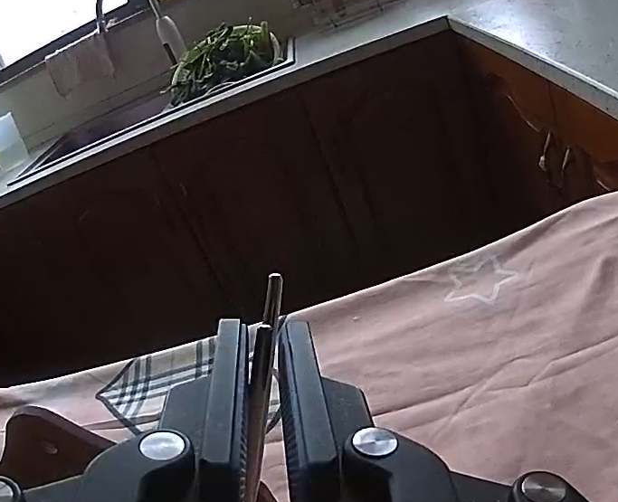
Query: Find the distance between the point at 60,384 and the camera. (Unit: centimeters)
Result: roughly 51 centimeters
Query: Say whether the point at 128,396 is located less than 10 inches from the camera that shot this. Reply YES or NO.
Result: NO
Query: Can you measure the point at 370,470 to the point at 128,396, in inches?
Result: roughly 17 inches
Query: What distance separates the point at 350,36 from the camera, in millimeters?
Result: roughly 1196 millimeters
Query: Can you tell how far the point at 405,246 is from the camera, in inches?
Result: roughly 52 inches
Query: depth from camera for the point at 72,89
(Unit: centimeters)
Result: roughly 162 centimeters
